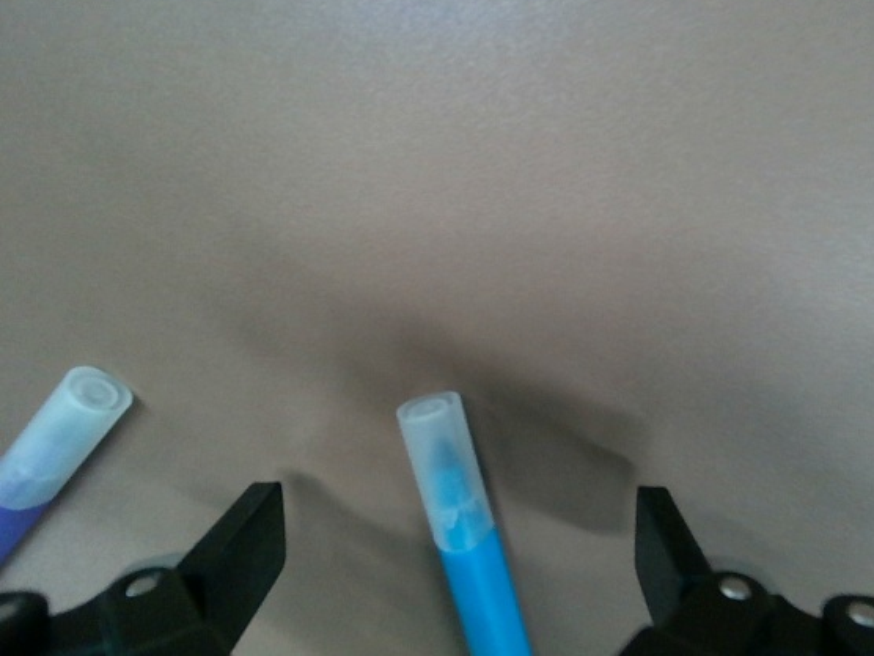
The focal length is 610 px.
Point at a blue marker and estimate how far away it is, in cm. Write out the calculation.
Position in the image: (470, 560)
Opposite edges: (433, 538), (495, 521)
Span in the image = sqrt((495 - 433)**2 + (538 - 521)**2) = 64 px
Physical span ~ 1.6 cm
Depth = focal length * physical span / span in the image = 610 * 1.6 / 64 = 15.2 cm
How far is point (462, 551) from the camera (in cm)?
14.6
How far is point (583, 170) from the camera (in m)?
0.137
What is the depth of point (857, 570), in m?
0.155
